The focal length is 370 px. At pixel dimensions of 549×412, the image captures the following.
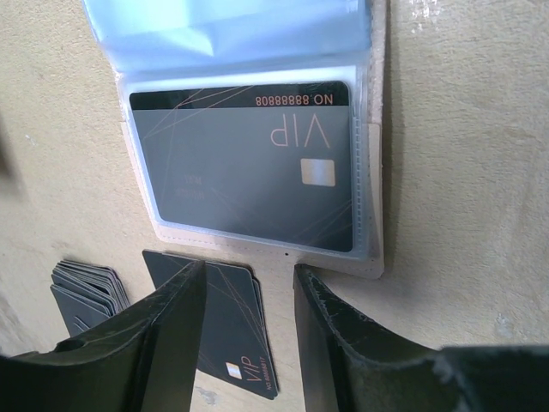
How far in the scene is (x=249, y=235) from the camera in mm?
140

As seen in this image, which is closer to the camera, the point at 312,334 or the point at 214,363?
the point at 312,334

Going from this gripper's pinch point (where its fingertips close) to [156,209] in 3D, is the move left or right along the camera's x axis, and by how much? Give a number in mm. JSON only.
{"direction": "left", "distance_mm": 41}

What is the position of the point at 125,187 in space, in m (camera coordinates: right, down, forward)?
(-0.072, -0.009, 0.178)

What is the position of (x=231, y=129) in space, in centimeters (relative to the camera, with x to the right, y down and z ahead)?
(-1.4, -2.5, 12.2)

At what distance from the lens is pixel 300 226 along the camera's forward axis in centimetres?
12.7

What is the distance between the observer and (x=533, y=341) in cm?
12.0

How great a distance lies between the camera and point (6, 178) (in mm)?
228

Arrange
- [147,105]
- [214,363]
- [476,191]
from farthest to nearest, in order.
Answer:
[214,363] > [147,105] > [476,191]

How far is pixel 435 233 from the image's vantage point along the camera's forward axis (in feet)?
0.387

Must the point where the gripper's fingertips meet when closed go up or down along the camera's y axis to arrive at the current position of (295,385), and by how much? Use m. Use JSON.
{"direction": "down", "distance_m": 0.068}

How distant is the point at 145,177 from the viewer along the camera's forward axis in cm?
15.3

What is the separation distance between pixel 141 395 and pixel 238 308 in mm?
111

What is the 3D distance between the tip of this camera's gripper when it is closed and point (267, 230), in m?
0.023

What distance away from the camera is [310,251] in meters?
0.130

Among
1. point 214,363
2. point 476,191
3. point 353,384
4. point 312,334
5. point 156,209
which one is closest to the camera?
point 353,384

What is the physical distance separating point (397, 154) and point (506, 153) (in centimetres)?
2.8

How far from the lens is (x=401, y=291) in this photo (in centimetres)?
13.4

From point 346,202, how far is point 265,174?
29 millimetres

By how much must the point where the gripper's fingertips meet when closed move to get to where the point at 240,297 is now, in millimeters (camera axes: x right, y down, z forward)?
(-6, 17, 25)

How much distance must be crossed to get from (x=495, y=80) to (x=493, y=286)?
2.52 inches

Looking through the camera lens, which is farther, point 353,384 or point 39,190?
point 39,190

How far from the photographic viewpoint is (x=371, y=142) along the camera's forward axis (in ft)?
0.342

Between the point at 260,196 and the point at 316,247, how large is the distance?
0.026 metres

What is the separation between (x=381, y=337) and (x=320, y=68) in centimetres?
7.0

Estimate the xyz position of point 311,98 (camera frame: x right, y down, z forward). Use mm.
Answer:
(10, -30, 105)

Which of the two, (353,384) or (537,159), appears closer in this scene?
(353,384)
